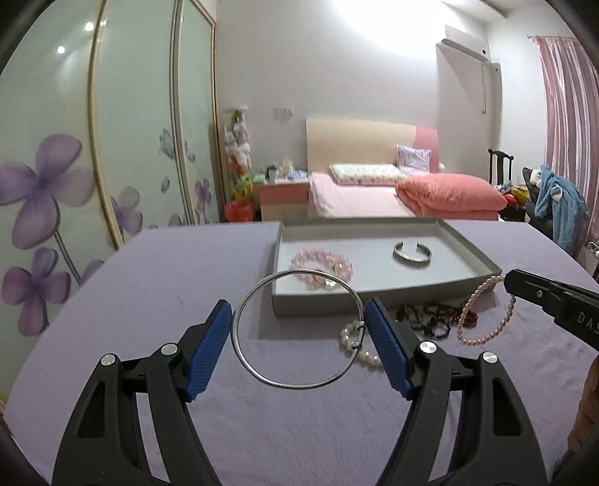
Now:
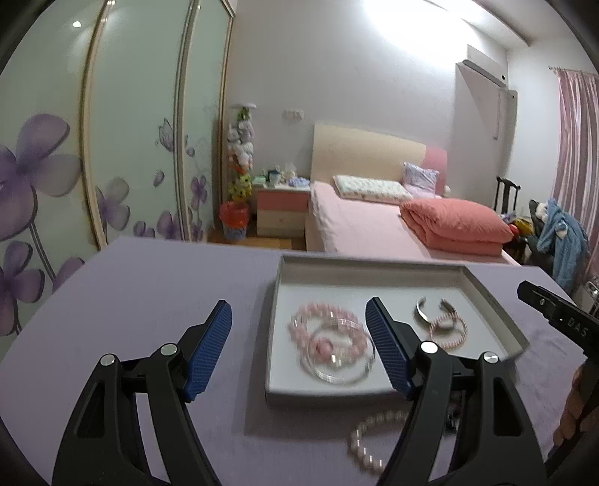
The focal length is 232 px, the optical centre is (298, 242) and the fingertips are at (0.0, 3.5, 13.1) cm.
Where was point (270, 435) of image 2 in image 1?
[278, 338]
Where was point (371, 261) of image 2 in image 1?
[358, 218]
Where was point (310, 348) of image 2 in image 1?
[309, 279]
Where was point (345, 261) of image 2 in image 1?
[333, 220]
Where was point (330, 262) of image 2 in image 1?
[321, 222]
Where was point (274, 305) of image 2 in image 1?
[276, 257]
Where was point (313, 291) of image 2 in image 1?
[309, 244]
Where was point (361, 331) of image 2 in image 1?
[347, 263]
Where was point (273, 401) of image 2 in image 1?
[279, 311]
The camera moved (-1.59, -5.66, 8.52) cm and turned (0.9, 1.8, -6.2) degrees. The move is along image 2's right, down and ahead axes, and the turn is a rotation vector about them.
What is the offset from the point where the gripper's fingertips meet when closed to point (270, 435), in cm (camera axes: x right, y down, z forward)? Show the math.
In image 1: (278, 338)
Lens distortion: too large to triangulate
Estimated depth ≈ 13.6 cm
Right of the camera ≈ -2.3 cm
Down from the camera ≈ 15.5 cm
From the fingertips = (right, down, depth) - fingertips = (-2.3, 15.5, 13.6) - (0.0, 3.5, 13.1) = (-2.3, 12.0, 0.5) cm
Between the fingers? no
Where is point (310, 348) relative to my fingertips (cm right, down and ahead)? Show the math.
In image 1: (309, 279)
Lens distortion: too large to triangulate
Estimated depth ≈ 21.7 cm
Right of the camera ≈ 1.2 cm
Down from the camera ≈ 10.8 cm
From the fingertips = (right, down, depth) - fingertips = (1.2, 10.8, 21.7) - (0.0, 3.5, 13.1) = (1.2, 7.3, 8.6) cm
Between the fingers? no
